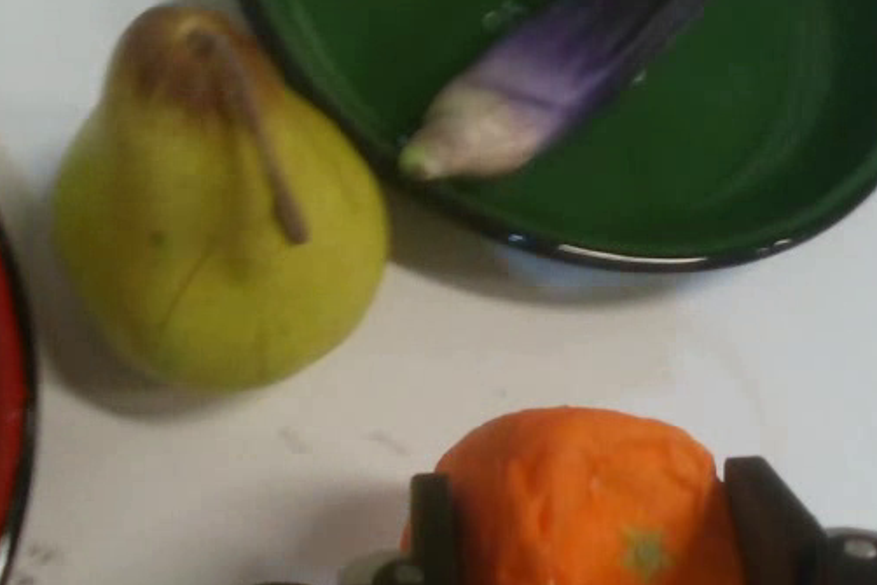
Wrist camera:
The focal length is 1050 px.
Prompt: To head to the orange fruit at <598, 538>, should the purple eggplant move down or up in the image?
Response: down

Prompt: Looking at this image, is the purple eggplant placed to the right or the left of the yellow-green pear?
Response: right

Prompt: The orange fruit at <598, 538> is where the purple eggplant needs to go. Does it have to move closer to the camera or farther from the camera?
Response: closer

Prompt: Along the camera's depth axis, is the green plate at <816, 117> closer or farther than the yellow-green pear?
Response: farther

Prompt: In the camera view, which way is the purple eggplant from the green plate at <816, 117>: left or right?
Response: left

Prompt: Using the orange fruit at <598, 538> as the anchor, say whether the yellow-green pear is right or left of it in the image.
Response: left

Prompt: width of the yellow-green pear less than 14 cm? Answer yes or no.
Response: yes

Prompt: Compared to the green plate at <816, 117>, which way vertically is the orange fruit at <598, 538> in the image, down or up?
Response: down

